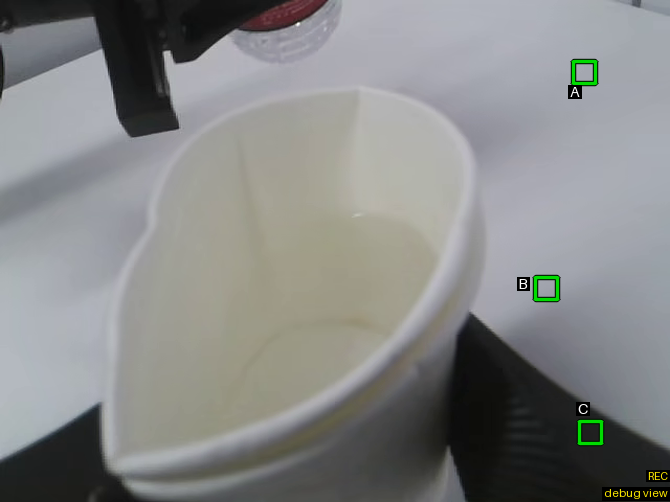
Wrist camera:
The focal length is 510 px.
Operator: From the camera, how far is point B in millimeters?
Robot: Roughly 230mm
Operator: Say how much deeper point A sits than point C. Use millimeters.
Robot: Roughly 277mm
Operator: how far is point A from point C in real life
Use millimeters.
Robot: Roughly 335mm
